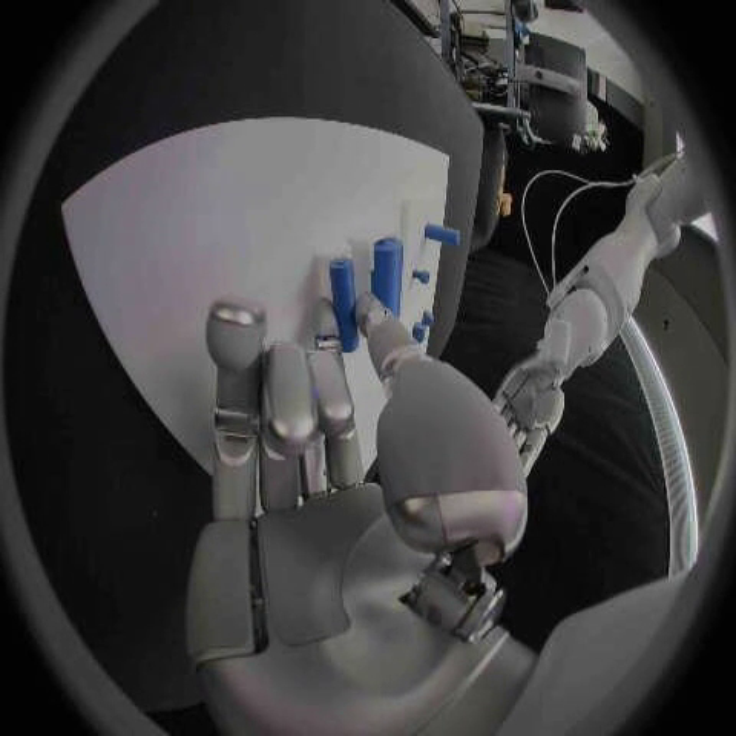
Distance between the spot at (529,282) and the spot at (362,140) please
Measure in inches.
~110.0 in
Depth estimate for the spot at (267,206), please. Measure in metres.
~0.087 m
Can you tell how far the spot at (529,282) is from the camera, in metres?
~1.923 m
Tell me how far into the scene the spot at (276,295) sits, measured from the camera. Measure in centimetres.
~11.1 cm
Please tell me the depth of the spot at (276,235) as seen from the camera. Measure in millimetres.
~97 mm
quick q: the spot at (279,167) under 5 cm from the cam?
No
